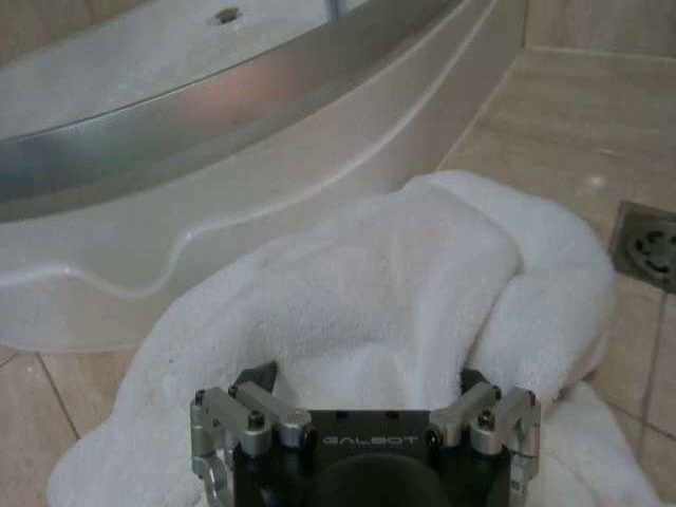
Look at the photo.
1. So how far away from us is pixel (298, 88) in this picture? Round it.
36 centimeters
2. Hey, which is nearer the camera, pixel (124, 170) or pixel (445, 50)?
Pixel (124, 170)
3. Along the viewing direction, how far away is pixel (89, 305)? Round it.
40 centimeters
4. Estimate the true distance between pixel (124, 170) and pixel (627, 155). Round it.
61 centimeters
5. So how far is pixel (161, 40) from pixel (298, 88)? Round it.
68 centimeters
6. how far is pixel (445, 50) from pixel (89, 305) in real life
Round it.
53 centimeters
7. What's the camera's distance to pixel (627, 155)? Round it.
46 centimeters
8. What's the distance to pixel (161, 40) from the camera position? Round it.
83 centimeters
